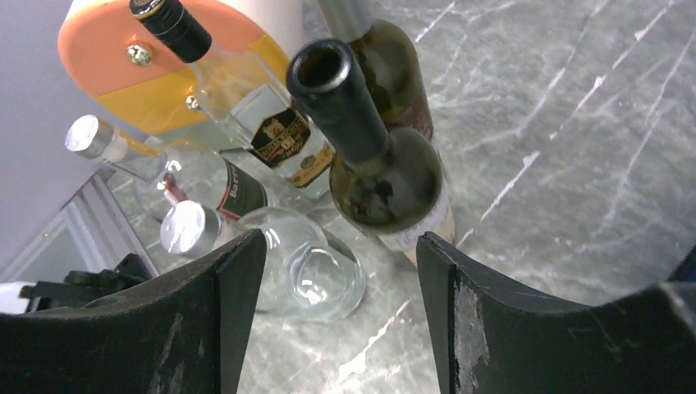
[request] If a robot correctly reported which side of the silver cap seen at [190, 230] the wine bottle seen at [385, 180] is on, what did it report, left or right?
[reply] right
[request] Shove the silver cap seen at [190, 230] toward the wine bottle seen at [385, 180]: does it go right or left in this picture?
[reply] right
